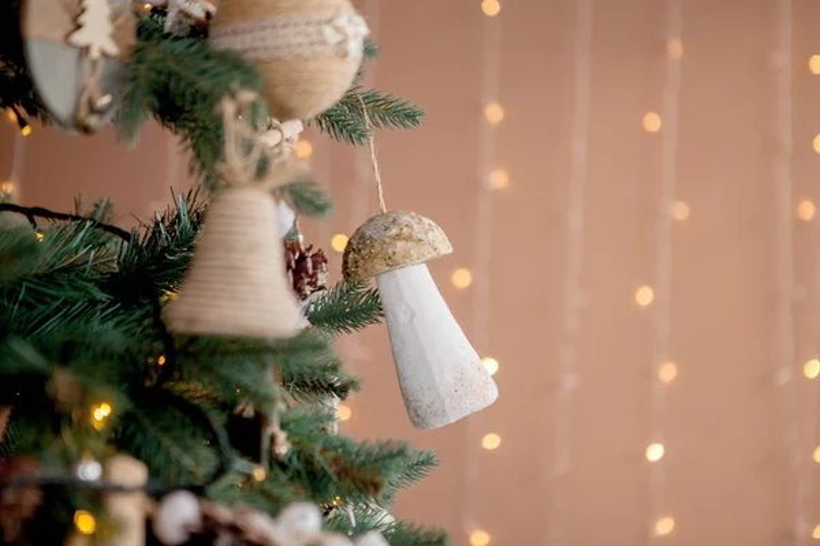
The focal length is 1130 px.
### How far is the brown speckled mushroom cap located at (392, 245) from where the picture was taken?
54.5 cm

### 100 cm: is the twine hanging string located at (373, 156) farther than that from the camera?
no

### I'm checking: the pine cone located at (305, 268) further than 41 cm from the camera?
yes

